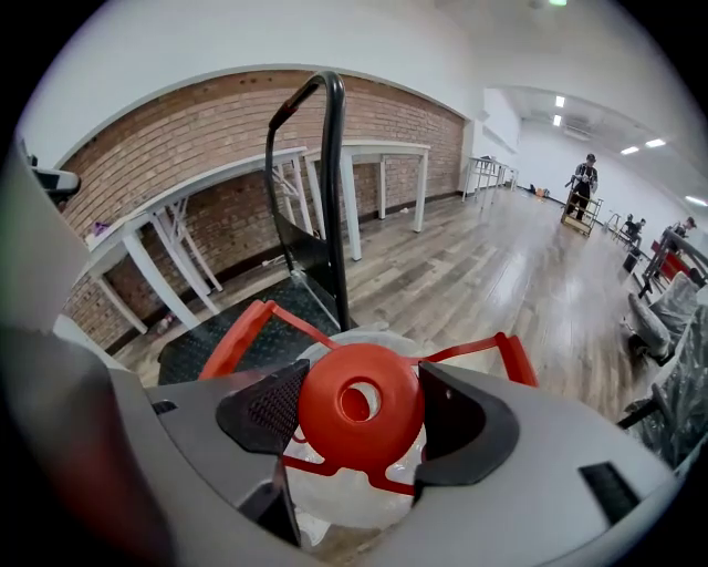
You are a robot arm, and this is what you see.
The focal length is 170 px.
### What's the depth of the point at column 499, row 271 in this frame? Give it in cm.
Maybe 100.1 centimetres.

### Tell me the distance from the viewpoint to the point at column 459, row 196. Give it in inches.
Roughly 103.2 inches from the viewpoint.

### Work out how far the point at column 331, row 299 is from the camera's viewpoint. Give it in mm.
I'd say 681 millimetres.

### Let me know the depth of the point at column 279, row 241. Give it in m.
Close to 1.307 metres.

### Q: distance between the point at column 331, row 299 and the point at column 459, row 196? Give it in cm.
320.0 centimetres or so.

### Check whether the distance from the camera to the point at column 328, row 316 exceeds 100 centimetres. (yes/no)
No.

